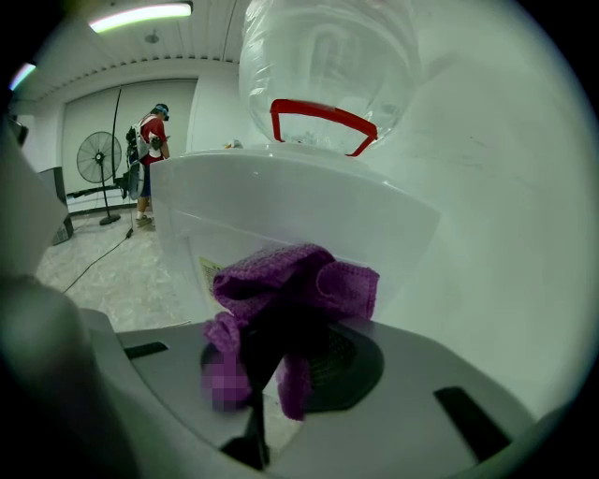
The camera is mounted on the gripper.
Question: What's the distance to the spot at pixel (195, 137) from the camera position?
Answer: 195.8 cm from the camera.

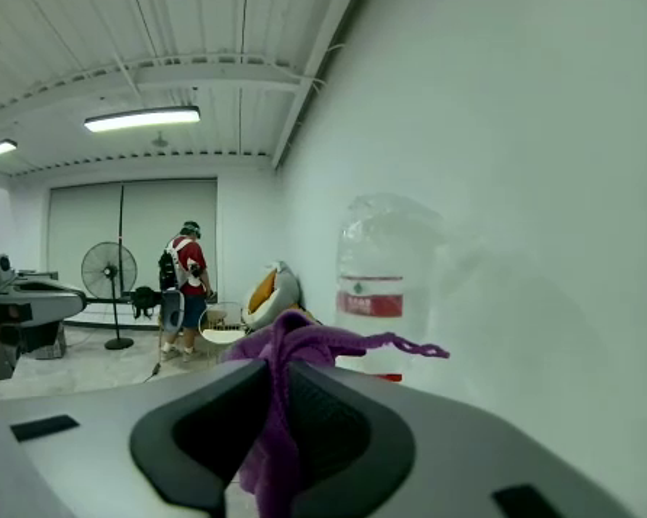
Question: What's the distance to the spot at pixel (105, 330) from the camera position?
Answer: 244.3 cm from the camera.

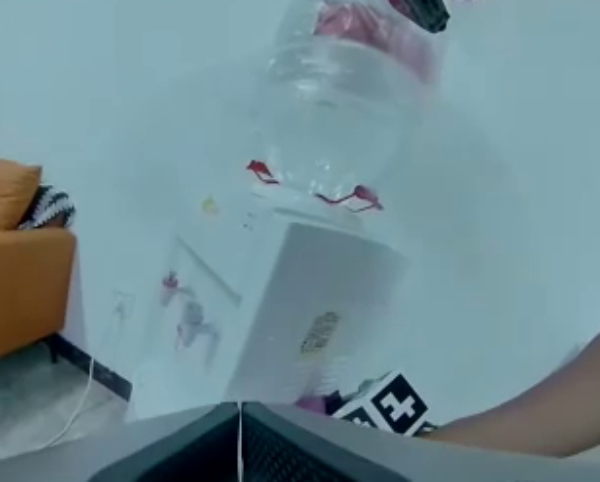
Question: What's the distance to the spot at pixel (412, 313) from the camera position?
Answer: 74.1 cm from the camera.

